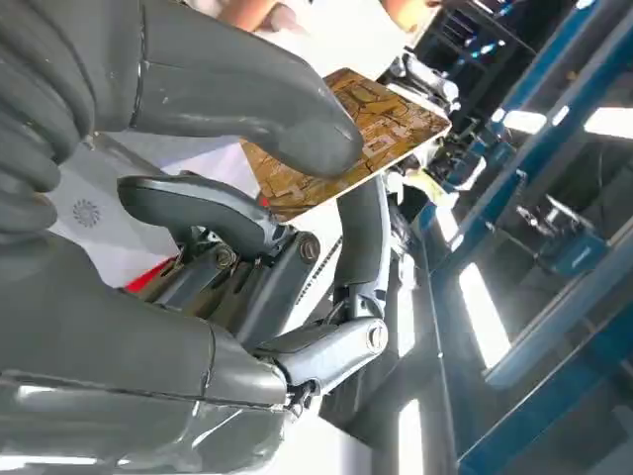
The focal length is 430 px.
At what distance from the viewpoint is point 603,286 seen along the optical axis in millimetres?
2155

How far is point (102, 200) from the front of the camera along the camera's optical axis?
1425mm

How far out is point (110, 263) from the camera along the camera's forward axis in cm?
146.1

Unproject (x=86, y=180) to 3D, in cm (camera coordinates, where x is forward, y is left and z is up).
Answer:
(140.7, 72.1, 17.9)

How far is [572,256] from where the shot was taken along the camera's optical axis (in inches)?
80.29

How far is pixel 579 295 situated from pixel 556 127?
215.9 centimetres

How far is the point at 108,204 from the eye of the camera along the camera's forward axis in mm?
1429

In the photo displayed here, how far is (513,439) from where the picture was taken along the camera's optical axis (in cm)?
204.3

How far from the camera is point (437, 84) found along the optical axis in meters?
2.139

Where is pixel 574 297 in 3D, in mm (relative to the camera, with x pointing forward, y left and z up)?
(2217, -1408, -327)

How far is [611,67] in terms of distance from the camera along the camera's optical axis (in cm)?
351.5

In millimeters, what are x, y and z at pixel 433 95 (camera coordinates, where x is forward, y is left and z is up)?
(2139, -599, 723)

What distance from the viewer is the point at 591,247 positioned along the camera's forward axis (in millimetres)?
1994

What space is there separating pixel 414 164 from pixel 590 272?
3.712 ft

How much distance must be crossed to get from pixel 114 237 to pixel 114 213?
7.8 centimetres
